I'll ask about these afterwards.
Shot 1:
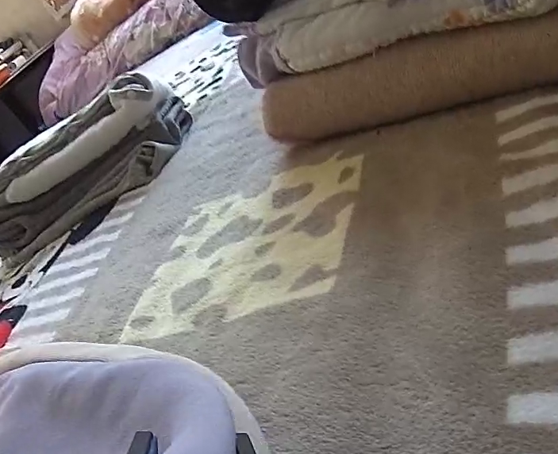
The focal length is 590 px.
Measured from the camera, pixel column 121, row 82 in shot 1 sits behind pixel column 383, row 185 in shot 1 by 10 inches.
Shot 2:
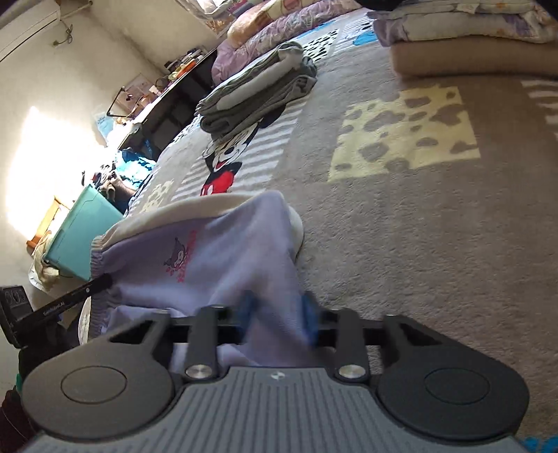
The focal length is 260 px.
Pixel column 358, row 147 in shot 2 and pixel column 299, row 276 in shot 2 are 5 inches apart.
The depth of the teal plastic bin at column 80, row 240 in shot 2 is 42 inches.
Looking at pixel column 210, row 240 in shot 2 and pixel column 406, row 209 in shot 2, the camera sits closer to pixel column 406, row 209 in shot 2.
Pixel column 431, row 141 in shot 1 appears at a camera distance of 12 inches.
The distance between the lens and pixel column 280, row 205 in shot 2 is 7 inches.
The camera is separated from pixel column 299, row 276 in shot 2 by 8 inches.
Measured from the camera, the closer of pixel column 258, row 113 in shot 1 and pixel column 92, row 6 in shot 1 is pixel column 258, row 113 in shot 1.
